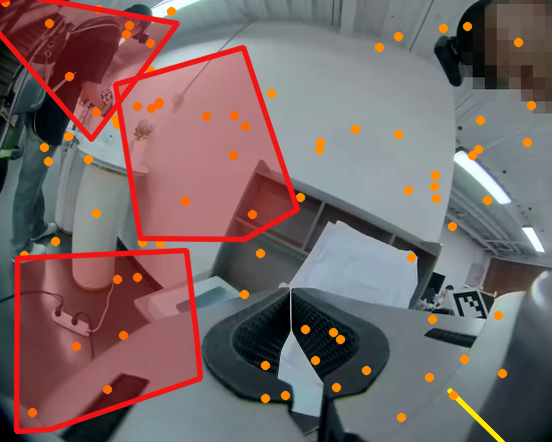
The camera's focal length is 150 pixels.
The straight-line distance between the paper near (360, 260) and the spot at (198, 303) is 21.2in.
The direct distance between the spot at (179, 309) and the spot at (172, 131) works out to 44.7in.
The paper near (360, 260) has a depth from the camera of 10.6in.
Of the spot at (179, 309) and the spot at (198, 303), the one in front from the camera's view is the spot at (179, 309).
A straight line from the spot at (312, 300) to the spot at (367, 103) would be 40.7in long.
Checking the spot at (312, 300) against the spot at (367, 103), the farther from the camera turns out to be the spot at (367, 103).
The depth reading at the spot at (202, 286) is 21.0in.
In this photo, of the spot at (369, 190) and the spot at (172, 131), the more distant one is the spot at (172, 131).
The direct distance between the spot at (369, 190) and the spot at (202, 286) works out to 32.8in.
